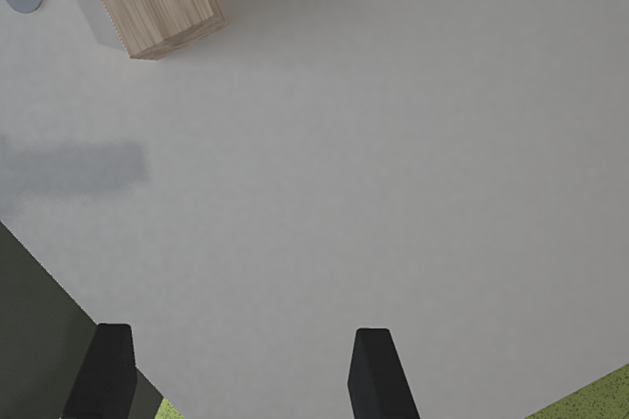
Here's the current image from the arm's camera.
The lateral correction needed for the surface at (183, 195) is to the left.
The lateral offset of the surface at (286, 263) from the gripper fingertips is 2.4 cm right.
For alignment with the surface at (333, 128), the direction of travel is right.
